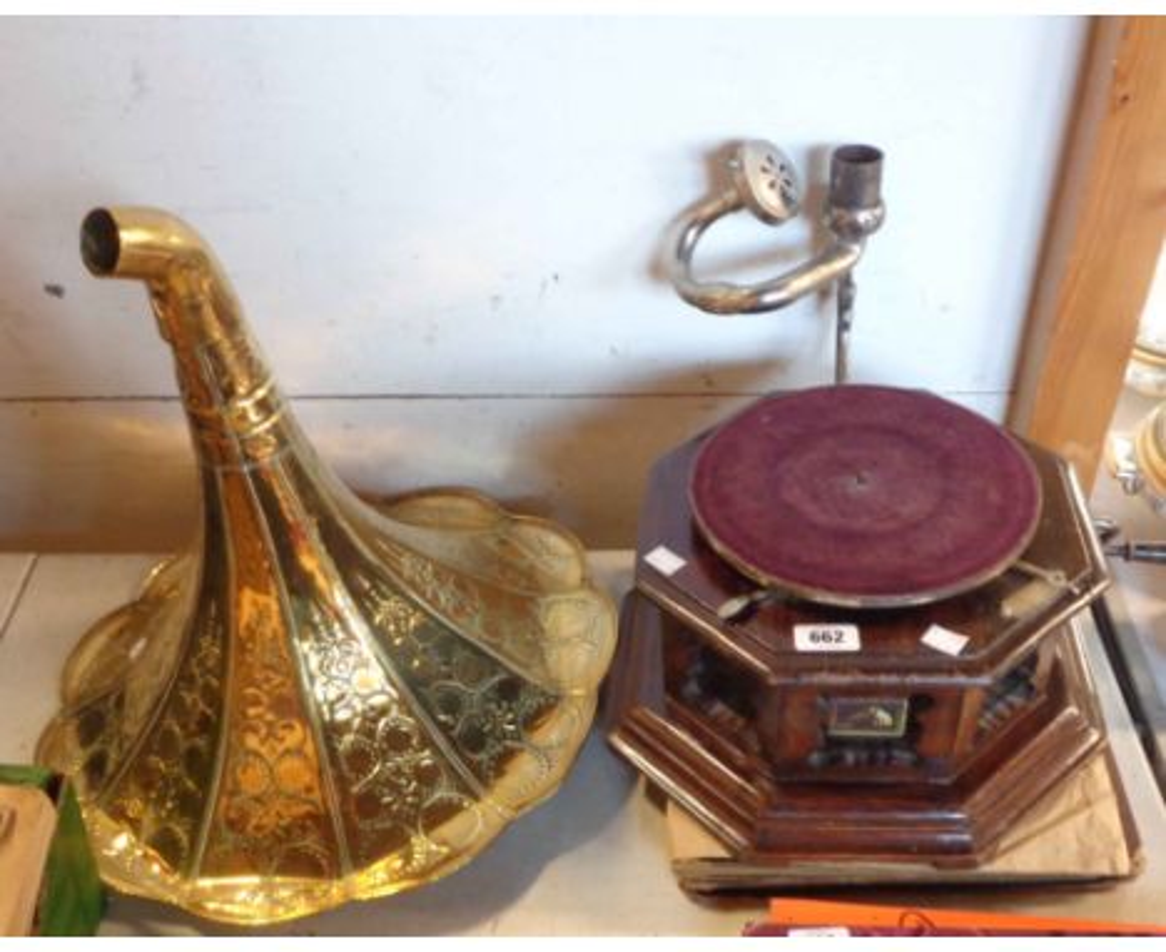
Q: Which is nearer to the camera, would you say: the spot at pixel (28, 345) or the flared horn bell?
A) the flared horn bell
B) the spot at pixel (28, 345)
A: A)
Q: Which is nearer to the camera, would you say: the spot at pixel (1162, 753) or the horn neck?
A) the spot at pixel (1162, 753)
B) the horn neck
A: B)
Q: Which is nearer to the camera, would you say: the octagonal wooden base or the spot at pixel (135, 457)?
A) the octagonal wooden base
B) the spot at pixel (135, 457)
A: A)
